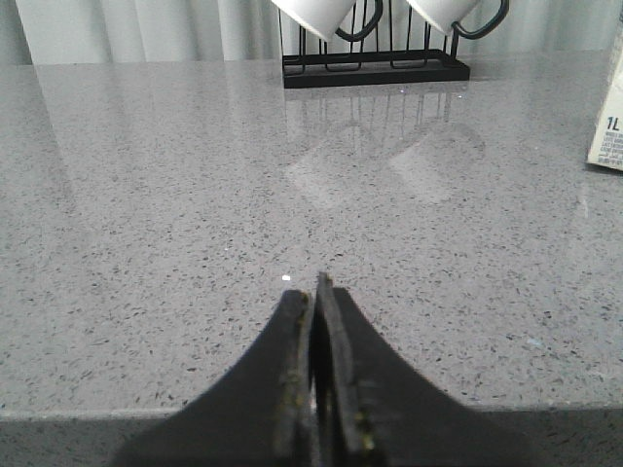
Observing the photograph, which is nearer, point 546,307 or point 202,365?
point 202,365

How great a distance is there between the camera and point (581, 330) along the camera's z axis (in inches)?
7.95

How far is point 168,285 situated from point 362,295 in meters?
0.097

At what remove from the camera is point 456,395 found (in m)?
0.191

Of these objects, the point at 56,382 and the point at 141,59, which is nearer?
the point at 56,382

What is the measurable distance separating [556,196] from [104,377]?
0.911 feet

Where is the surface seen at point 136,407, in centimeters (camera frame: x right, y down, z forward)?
(-6.4, 7.2, 17.6)

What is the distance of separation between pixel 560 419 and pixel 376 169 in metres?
0.218

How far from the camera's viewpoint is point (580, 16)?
74.4 cm

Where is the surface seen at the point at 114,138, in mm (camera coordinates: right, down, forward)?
(-181, -67, 438)

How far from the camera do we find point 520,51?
724mm

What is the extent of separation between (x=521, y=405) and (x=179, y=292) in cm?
15.6

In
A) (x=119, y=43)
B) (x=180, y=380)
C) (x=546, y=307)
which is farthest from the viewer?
(x=119, y=43)

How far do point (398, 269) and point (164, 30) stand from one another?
2.050 feet

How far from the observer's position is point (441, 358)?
19.1cm

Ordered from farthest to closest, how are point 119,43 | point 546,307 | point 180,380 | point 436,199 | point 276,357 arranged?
1. point 119,43
2. point 436,199
3. point 546,307
4. point 180,380
5. point 276,357

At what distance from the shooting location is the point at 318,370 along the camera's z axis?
0.349 ft

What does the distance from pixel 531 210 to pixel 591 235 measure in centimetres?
3.7

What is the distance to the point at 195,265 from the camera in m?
0.255

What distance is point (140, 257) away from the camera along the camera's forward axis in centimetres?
26.4

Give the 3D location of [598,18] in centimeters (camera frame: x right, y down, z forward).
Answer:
(43.8, -29.6, 73.7)

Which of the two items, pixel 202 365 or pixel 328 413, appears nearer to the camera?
pixel 328 413

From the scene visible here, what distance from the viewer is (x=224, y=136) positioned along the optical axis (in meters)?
0.436
